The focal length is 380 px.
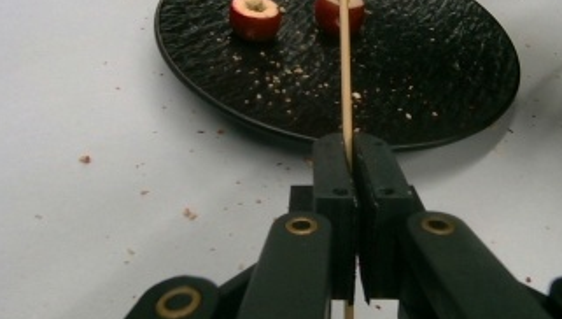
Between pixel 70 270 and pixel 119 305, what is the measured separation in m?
0.023

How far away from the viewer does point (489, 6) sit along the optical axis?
29.4 cm

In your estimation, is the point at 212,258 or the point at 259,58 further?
the point at 259,58

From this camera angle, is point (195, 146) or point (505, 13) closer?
point (195, 146)

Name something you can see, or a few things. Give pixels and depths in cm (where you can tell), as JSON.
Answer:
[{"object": "thin wooden skewer", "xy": [344, 39]}, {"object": "plate", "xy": [435, 56], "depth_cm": 22.2}]

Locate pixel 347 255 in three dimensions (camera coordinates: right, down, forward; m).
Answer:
(0.014, 0.019, 0.077)

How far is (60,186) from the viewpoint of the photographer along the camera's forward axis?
161mm

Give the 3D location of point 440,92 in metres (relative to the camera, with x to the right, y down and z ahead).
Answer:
(0.086, -0.036, 0.197)

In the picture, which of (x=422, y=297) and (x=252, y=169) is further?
(x=252, y=169)

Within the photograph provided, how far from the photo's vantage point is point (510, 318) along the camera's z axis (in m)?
0.047

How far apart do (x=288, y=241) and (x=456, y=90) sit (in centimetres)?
16.7

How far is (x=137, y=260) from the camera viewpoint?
0.468ft

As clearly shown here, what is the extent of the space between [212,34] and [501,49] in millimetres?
169

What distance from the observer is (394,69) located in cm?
21.3

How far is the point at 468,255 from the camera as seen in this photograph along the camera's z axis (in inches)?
2.36

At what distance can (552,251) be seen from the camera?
0.500 ft

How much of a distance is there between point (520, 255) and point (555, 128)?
9.5 centimetres

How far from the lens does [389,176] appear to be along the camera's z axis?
8.1cm
